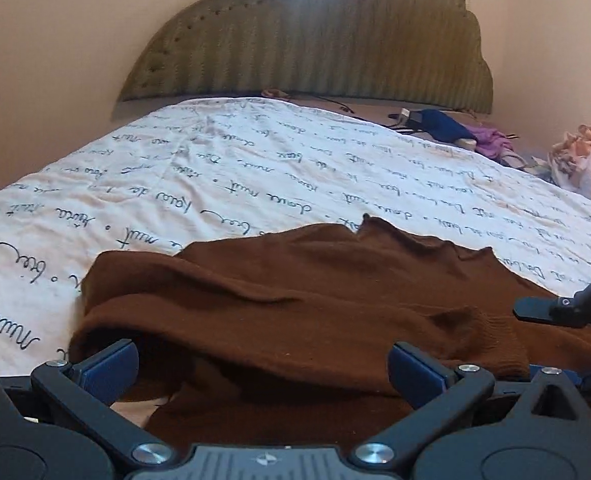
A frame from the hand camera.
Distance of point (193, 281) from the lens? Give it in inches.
9.4
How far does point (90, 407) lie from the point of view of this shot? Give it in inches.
2.7
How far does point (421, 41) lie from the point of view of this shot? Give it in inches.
55.6
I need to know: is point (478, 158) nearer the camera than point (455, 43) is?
Yes
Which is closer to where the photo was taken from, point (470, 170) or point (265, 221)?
point (265, 221)
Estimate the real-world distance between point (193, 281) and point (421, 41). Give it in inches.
62.8
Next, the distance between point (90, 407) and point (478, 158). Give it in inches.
30.8
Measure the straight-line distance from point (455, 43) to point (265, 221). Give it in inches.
68.5
